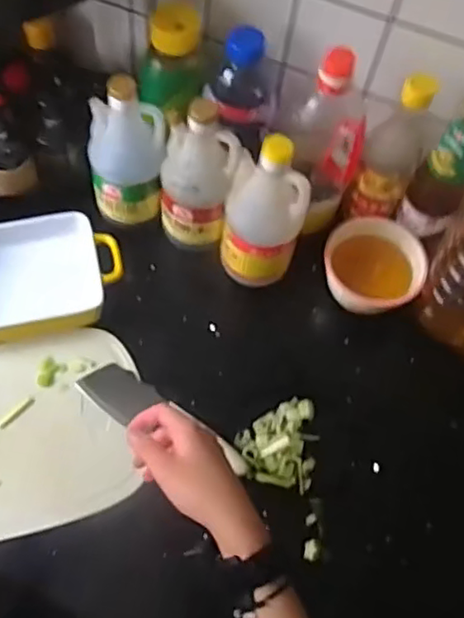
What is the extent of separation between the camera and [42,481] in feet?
2.268

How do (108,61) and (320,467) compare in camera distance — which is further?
(108,61)

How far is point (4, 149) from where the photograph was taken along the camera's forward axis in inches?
29.87

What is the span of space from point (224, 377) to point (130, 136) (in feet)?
0.973

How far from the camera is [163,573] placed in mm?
675

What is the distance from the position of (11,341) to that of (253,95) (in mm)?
403

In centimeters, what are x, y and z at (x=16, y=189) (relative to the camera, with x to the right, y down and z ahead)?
(-28.1, -15.6, 82.4)

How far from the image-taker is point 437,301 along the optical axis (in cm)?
77.5

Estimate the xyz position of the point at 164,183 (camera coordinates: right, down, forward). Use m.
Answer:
(-0.078, -0.146, 0.740)

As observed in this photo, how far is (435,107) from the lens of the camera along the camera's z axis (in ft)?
2.237

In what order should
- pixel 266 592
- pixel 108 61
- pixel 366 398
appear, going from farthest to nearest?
pixel 108 61 → pixel 366 398 → pixel 266 592

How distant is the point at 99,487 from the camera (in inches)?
27.48

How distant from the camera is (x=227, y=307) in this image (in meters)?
0.804

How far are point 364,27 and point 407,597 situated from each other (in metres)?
0.590

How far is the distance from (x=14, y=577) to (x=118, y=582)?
0.107 metres

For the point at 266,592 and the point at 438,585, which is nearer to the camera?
the point at 266,592

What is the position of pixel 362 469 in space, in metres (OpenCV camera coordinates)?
(0.144, 0.177, 0.719)

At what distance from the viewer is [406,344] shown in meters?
0.803

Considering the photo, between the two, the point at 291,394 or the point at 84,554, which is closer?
the point at 84,554

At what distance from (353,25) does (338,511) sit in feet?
1.701

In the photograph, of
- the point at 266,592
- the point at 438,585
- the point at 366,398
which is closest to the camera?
the point at 266,592

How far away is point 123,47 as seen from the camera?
84.0 cm

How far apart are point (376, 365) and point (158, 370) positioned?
10.28 inches
